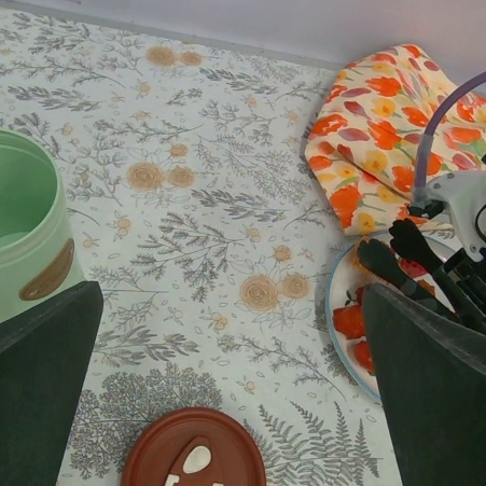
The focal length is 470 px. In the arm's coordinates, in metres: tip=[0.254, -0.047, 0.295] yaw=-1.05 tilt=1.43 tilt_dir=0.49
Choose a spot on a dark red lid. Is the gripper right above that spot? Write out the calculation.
Dark red lid: pixel (200, 431)
Spot straight below the gripper: (176, 428)
Error right in the picture ≈ 0.021 m
Error up in the picture ≈ -0.002 m
Picture right, in the arm's axes = (cos(yaw), sin(yaw)) = (cos(-1.05), sin(-1.05)) = (0.498, -0.867)
Picture up, in the arm's axes = (-sin(yaw), cos(yaw)) = (0.867, 0.498)
Move = error right × picture right + error up × picture up = 0.021 × (0.498, -0.867) + (-0.002) × (0.867, 0.498) = (0.009, -0.019) m
New position = tip + move = (0.254, -0.047) + (0.009, -0.019) = (0.263, -0.066) m
Length of the move = √(0.009² + (-0.019)²) = 0.021 m
Lined up (within 0.02 m)? 0.021 ≥ 0.02, so no
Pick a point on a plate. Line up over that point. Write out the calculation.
Plate: pixel (349, 278)
Spot straight below the gripper: (176, 428)
Error right in the picture ≈ 0.171 m
Error up in the picture ≈ 0.152 m
Picture right, in the arm's axes = (cos(yaw), sin(yaw)) = (cos(-1.05), sin(-1.05)) = (0.498, -0.867)
Picture up, in the arm's axes = (-sin(yaw), cos(yaw)) = (0.867, 0.498)
Move = error right × picture right + error up × picture up = 0.171 × (0.498, -0.867) + 0.152 × (0.867, 0.498) = (0.217, -0.073) m
New position = tip + move = (0.254, -0.047) + (0.217, -0.073) = (0.471, -0.120) m
Length of the move = √(0.217² + (-0.073)²) = 0.229 m
Lined up before moving (within 0.02 m)? 0.229 ≥ 0.02, so no
